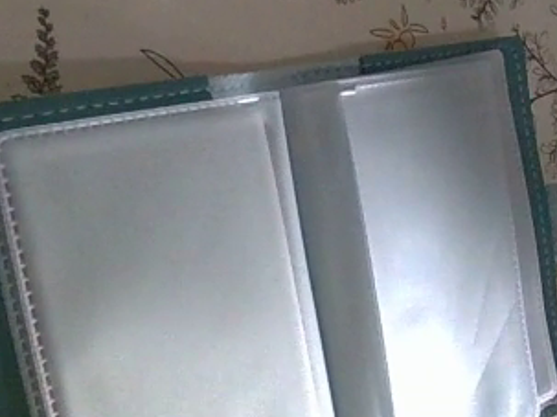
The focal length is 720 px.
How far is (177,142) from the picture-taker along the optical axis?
0.122m

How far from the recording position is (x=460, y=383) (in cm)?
16.8

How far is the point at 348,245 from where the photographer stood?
14.7cm

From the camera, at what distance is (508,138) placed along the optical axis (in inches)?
7.20

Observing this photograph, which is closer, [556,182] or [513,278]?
[513,278]

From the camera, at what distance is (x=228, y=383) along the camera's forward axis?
0.416 feet

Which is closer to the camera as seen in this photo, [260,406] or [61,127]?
[61,127]

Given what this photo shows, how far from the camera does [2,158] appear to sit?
0.339ft

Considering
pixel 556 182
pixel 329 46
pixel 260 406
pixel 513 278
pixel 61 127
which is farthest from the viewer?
pixel 556 182

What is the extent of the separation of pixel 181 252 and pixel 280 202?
0.077ft

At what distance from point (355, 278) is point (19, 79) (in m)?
0.075

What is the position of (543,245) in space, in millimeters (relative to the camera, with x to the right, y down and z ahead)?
(71, 10, 193)

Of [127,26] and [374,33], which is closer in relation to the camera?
[127,26]

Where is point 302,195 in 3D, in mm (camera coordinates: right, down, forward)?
(5, -2, 139)

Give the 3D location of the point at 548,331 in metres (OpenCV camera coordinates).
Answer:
(0.073, 0.034, 0.195)

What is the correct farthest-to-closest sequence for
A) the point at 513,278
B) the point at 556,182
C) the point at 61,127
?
the point at 556,182 → the point at 513,278 → the point at 61,127

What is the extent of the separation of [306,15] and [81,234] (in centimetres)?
7.5

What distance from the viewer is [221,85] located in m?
0.134

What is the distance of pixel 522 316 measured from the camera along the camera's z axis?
0.185 meters

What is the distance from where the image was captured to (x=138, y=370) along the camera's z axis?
116 mm

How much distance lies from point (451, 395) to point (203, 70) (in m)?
0.093

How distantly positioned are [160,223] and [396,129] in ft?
0.203

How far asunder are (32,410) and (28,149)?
0.129ft
